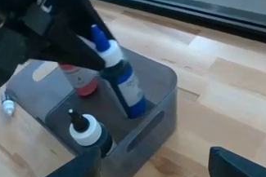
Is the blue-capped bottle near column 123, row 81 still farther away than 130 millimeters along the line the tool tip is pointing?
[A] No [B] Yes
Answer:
[B]
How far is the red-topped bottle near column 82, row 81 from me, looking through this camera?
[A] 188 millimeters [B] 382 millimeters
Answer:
[B]
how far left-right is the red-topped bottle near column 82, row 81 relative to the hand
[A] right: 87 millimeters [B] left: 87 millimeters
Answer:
[B]
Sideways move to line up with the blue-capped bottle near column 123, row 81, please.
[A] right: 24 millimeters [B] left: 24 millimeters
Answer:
[B]
